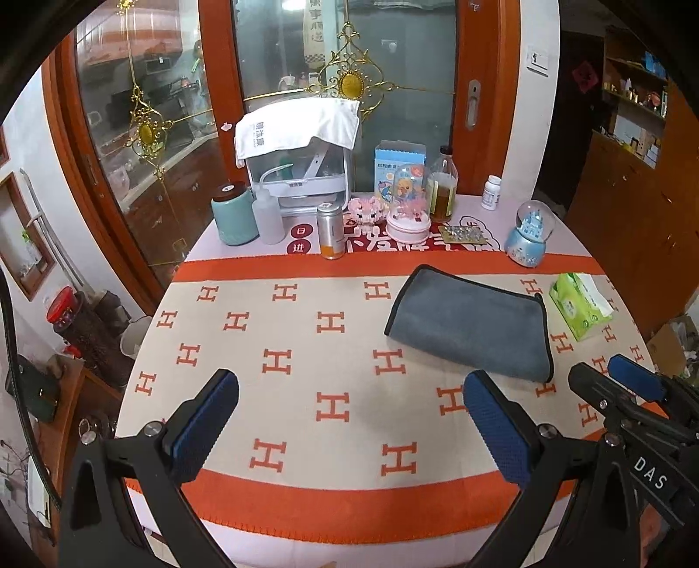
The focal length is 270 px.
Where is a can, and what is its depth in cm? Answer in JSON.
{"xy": [328, 213], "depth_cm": 49.2}
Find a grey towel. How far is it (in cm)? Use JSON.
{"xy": [452, 318], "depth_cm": 43.4}
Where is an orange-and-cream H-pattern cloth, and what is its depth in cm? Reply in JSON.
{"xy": [350, 438], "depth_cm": 32.1}
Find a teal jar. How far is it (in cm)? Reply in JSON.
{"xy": [231, 204], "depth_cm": 53.7}
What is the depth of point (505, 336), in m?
0.402
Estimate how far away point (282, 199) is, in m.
0.655
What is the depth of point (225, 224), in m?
0.570
